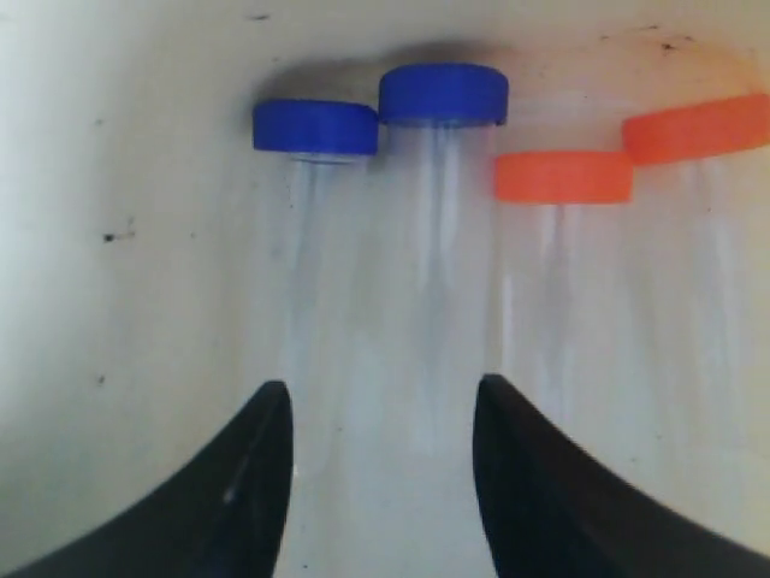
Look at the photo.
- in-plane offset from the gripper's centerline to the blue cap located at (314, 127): 16 mm left and 52 mm up
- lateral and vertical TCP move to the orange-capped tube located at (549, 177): 47 mm right and 37 mm up
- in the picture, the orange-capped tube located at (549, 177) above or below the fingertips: above
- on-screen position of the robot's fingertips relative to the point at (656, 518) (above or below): above
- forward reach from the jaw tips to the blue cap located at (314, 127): 48 mm
